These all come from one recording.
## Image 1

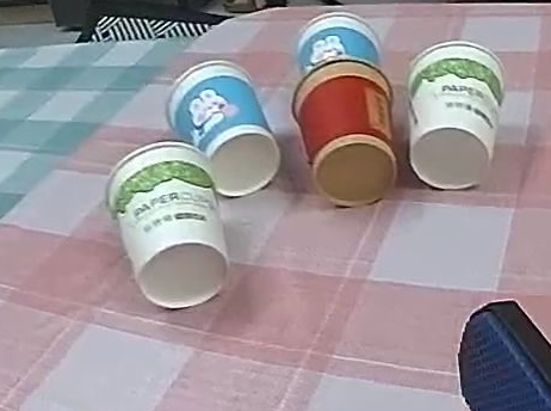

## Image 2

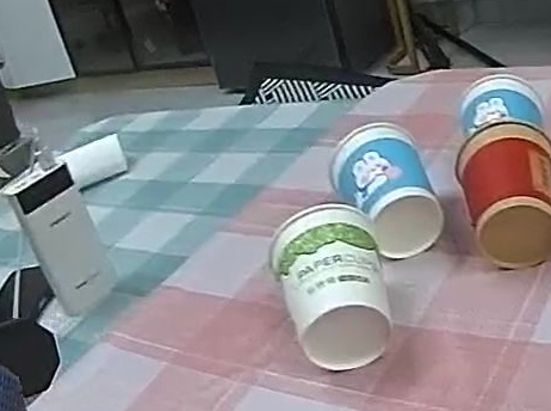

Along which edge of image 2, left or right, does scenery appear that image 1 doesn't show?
left

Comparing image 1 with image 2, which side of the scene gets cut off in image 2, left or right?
right

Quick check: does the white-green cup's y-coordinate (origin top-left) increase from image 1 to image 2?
yes

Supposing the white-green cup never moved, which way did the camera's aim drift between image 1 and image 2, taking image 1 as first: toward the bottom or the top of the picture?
the top

